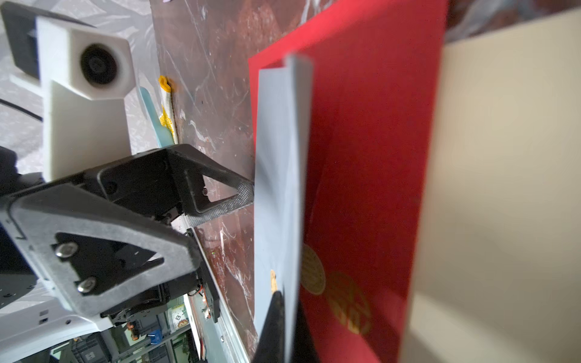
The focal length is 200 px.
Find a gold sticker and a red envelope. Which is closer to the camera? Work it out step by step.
Gold sticker: at (311, 270), depth ≈ 11.0 cm
Red envelope: at (372, 43), depth ≈ 6.4 cm
Compare the depths: 6.4 < 11.0
Answer: red envelope
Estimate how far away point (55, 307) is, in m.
0.29
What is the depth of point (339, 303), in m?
0.10
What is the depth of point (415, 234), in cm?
6.3
